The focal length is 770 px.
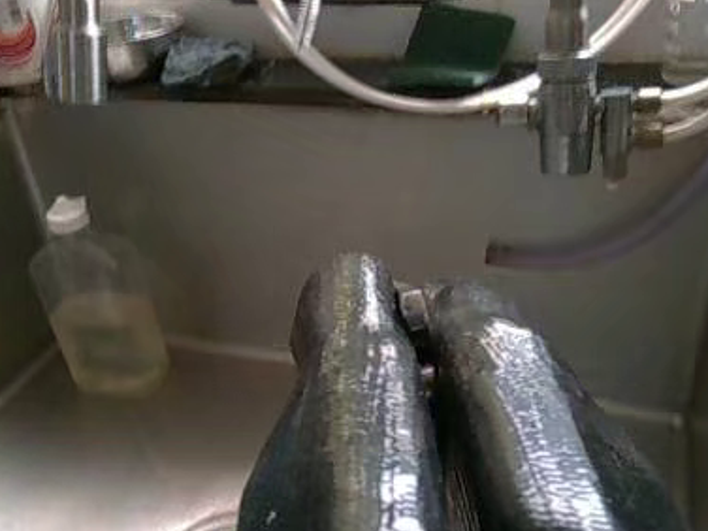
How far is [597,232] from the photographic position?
480 millimetres

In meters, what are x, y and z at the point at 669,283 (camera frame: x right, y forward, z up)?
(0.198, 0.479, -0.012)

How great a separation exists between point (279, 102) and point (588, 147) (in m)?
0.24

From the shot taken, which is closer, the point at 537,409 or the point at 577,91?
the point at 537,409

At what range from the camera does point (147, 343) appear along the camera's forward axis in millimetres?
607

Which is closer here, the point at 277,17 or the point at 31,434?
the point at 277,17

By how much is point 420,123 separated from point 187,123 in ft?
0.57

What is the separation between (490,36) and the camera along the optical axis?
48.7 centimetres

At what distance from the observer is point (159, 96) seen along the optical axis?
0.54 m

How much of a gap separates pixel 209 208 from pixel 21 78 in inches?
6.89

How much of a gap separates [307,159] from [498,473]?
47.9cm

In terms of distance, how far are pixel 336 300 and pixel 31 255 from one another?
61.2cm

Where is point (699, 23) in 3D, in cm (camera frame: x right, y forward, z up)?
(19.2, 43.0, 13.4)

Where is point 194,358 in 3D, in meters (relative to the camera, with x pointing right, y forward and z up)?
(-0.139, 0.648, -0.081)

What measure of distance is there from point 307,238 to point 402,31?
0.524ft

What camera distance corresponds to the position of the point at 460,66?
0.47m

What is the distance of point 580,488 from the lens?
59 millimetres

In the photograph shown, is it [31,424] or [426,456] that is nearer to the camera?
[426,456]

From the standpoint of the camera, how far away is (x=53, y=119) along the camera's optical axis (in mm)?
585

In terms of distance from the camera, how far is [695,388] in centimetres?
47.2

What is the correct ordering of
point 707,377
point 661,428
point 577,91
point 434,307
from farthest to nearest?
1. point 661,428
2. point 707,377
3. point 577,91
4. point 434,307

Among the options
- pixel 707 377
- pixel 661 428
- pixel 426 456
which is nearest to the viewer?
pixel 426 456

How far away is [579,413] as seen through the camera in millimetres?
66
